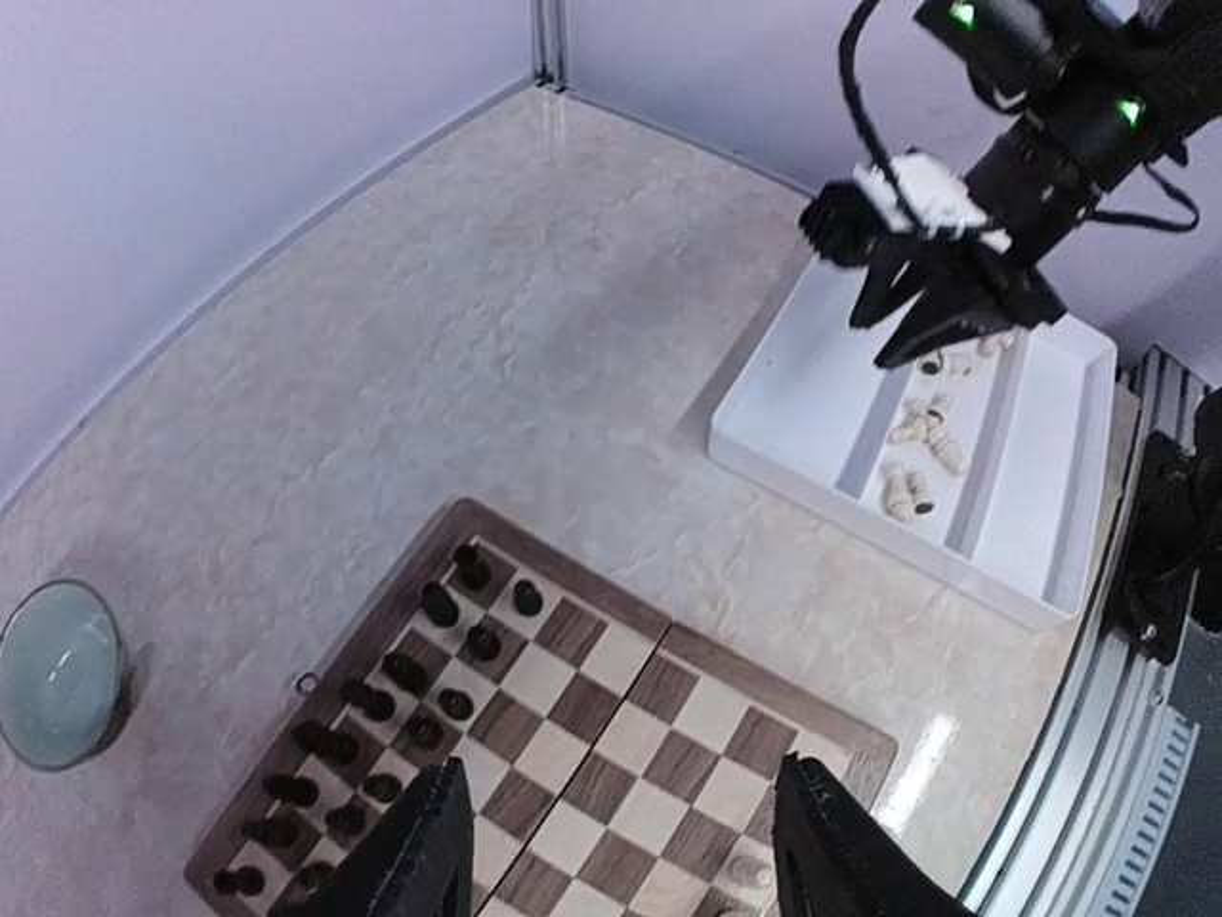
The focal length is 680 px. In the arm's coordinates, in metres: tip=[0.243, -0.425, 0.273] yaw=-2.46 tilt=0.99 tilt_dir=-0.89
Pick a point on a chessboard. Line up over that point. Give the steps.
Chessboard: pixel (621, 744)
Going straight down, the gripper lands at: (621, 813)
Error right in the image: about 0.001 m
Error up in the image: about 0.036 m
Image right, in the arm's axes = (cos(yaw), sin(yaw)) = (cos(-2.46), sin(-2.46)) = (-0.777, -0.630)
Image up, in the arm's axes = (-sin(yaw), cos(yaw)) = (0.630, -0.777)
Move = error right * image right + error up * image up = 0.001 * (-0.777, -0.630) + 0.036 * (0.630, -0.777) = (0.022, -0.029) m
Goal = tip + move = (0.243, -0.425) + (0.022, -0.029) = (0.265, -0.454) m
Distance to move = sqrt(0.022^2 + (-0.029)^2) = 0.036 m
Already lined up (within 0.02 m)? 0.036 >= 0.02, so no
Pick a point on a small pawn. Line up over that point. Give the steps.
Small pawn: pixel (243, 879)
Going straight down, the gripper lands at: (621, 813)
Error right in the image: about -0.199 m
Error up in the image: about -0.053 m
Image right, in the arm's axes = (cos(yaw), sin(yaw)) = (cos(-2.46), sin(-2.46)) = (-0.777, -0.630)
Image up, in the arm's axes = (-sin(yaw), cos(yaw)) = (0.630, -0.777)
Move = error right * image right + error up * image up = -0.199 * (-0.777, -0.630) + (-0.053) * (0.630, -0.777) = (0.121, 0.167) m
Goal = tip + move = (0.243, -0.425) + (0.121, 0.167) = (0.364, -0.258) m
Distance to move = sqrt(0.121^2 + 0.167^2) = 0.206 m
Already lined up (within 0.02 m)? 0.206 >= 0.02, so no
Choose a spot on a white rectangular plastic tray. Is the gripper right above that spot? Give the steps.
White rectangular plastic tray: pixel (804, 421)
Going straight down, the gripper lands at: (621, 813)
Error right in the image: about 0.130 m
Error up in the image: about 0.245 m
Image right, in the arm's axes = (cos(yaw), sin(yaw)) = (cos(-2.46), sin(-2.46)) = (-0.777, -0.630)
Image up, in the arm's axes = (-sin(yaw), cos(yaw)) = (0.630, -0.777)
Move = error right * image right + error up * image up = 0.130 * (-0.777, -0.630) + 0.245 * (0.630, -0.777) = (0.053, -0.272) m
Goal = tip + move = (0.243, -0.425) + (0.053, -0.272) = (0.296, -0.697) m
Distance to move = sqrt(0.053^2 + (-0.272)^2) = 0.277 m
Lined up (within 0.02 m)? 0.277 >= 0.02, so no
